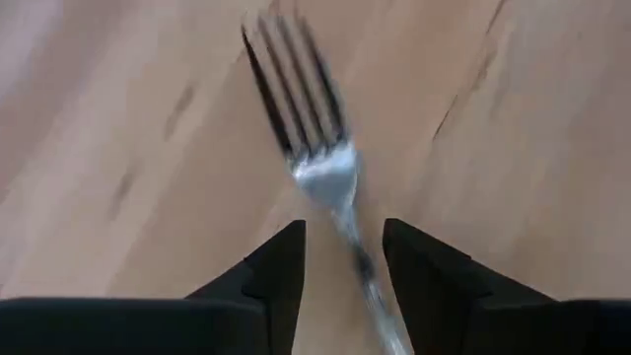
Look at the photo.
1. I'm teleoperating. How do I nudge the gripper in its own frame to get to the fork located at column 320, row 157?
0.9 centimeters left, then 2.2 centimeters up, then 2.3 centimeters forward
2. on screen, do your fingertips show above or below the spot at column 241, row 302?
above
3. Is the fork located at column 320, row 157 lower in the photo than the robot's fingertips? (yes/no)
no
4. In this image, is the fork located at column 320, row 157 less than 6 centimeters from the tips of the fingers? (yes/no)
yes
